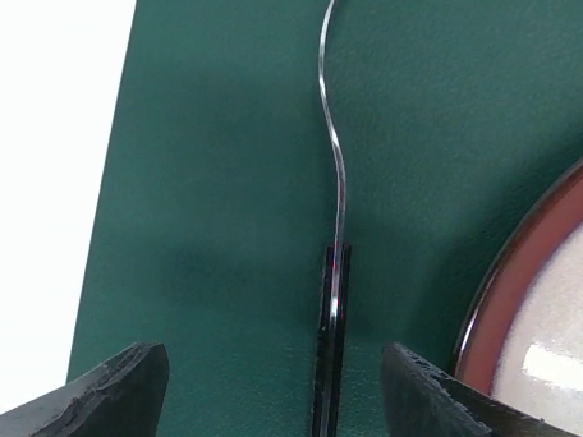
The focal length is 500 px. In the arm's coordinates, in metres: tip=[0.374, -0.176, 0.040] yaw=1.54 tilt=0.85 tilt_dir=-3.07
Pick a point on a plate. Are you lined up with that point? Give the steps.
Plate: at (568, 340)
Going straight down, the gripper lands at: (277, 344)
Error right in the image ≈ 0.087 m
Error up in the image ≈ 0.005 m
Image right, in the arm's axes = (cos(yaw), sin(yaw)) = (cos(1.54), sin(1.54)) = (0.031, 1.000)
Image up, in the arm's axes = (-sin(yaw), cos(yaw)) = (-1.000, 0.031)
Move = error right × image right + error up × image up = 0.087 × (0.031, 1.000) + 0.005 × (-1.000, 0.031) = (-0.002, 0.087) m
Goal = tip + move = (0.374, -0.176) + (-0.002, 0.087) = (0.372, -0.089) m
Distance to move = √((-0.002)² + 0.087²) = 0.087 m
Lined up (within 0.02 m)? 0.087 ≥ 0.02, so no
